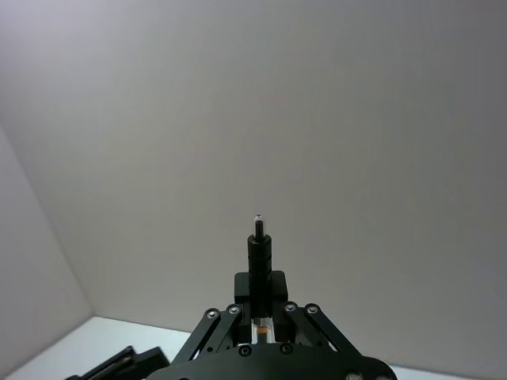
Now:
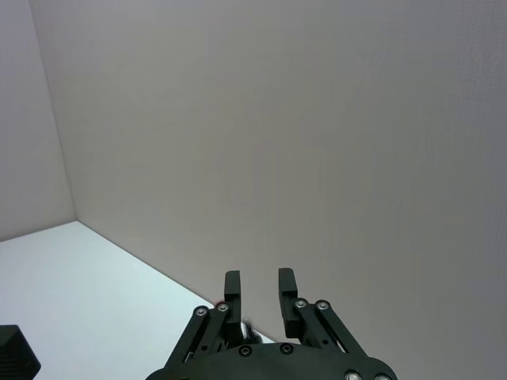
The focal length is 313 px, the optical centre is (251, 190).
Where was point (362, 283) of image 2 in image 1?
[330, 283]
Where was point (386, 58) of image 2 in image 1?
[290, 144]
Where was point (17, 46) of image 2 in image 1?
[16, 187]
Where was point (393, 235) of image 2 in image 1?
[335, 245]
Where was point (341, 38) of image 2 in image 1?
[261, 137]
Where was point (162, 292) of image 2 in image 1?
hidden
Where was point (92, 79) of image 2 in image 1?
[85, 195]
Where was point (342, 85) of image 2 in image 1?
[272, 163]
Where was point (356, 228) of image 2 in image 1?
[313, 247]
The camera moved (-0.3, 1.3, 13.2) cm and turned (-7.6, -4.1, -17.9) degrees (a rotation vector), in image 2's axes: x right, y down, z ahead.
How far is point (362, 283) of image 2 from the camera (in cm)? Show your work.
In image 1: (330, 283)
Lens distortion: small
Without the rotation = (330, 283) rotated by (7.6, 4.1, 17.9) degrees = (325, 264)
Parallax in x = 325 − 362 = -37 px
Pixels from centre = 325 − 251 = 74 px
Depth = (focal length × move right − pixels from centre × move ahead) ÷ parallax = (313 × (-0.3) − 74 × 13.2) ÷ (-37) = (-93.9 − 976.8) ÷ (-37) = -1070.7 ÷ (-37) = 28.9 cm
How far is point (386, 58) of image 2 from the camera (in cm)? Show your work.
In image 1: (290, 144)
Lens distortion: small
Without the rotation = (290, 144) rotated by (7.6, 4.1, 17.9) degrees = (333, 119)
Parallax in y = 119 − 58 = 61 px
Pixels from centre = 119 − 190 = -71 px
Depth = (focal length × move down − pixels from centre × move ahead) ÷ parallax = (313 × 1.3 − (-71) × 13.2) ÷ 61 = (406.9 − (-937.2)) ÷ 61 = 1344.1 ÷ 61 = 22.0 cm
